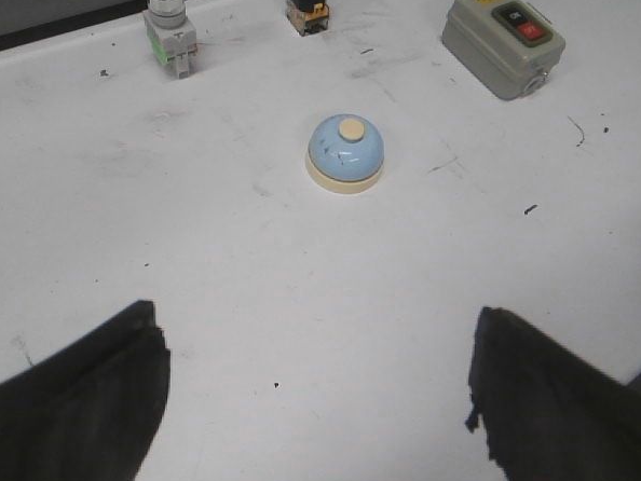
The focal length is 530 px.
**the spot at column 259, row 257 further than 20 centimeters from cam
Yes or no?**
Yes.

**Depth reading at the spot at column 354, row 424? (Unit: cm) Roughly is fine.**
33 centimeters.

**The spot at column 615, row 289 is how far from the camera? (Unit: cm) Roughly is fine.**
40 centimeters.

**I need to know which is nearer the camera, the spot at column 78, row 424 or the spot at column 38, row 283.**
The spot at column 78, row 424.

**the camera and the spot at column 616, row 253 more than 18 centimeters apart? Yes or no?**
Yes.

